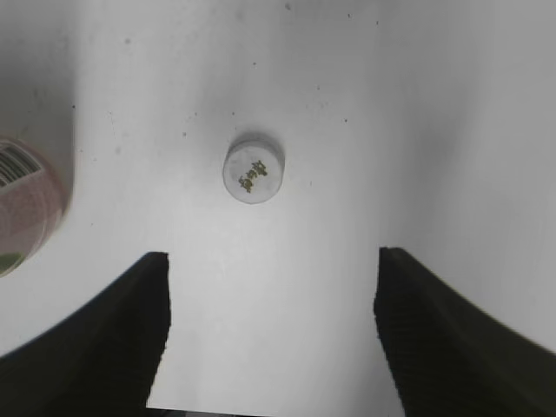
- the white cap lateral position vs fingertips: Left: 0.9 cm.
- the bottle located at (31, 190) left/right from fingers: Left: 10.5 cm.
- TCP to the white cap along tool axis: 8.6 cm.
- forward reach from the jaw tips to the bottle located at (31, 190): 7.5 cm.
